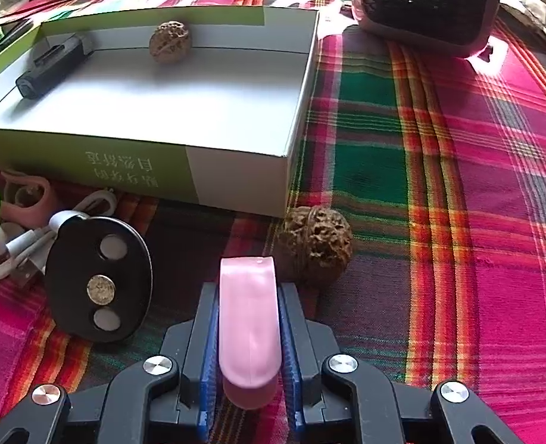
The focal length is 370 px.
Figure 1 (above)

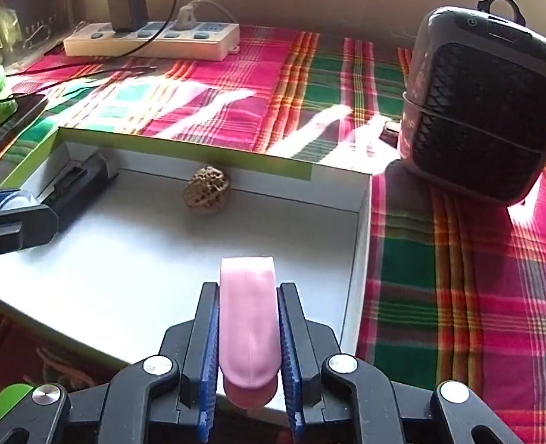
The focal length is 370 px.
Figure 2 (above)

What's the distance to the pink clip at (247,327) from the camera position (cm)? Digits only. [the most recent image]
10.2
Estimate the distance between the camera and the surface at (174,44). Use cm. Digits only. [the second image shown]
39.2
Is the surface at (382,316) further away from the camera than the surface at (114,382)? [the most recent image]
Yep
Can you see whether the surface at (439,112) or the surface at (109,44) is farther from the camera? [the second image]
surface at (109,44)
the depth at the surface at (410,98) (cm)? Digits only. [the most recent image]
23.1
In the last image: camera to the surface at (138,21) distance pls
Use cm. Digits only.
41.7
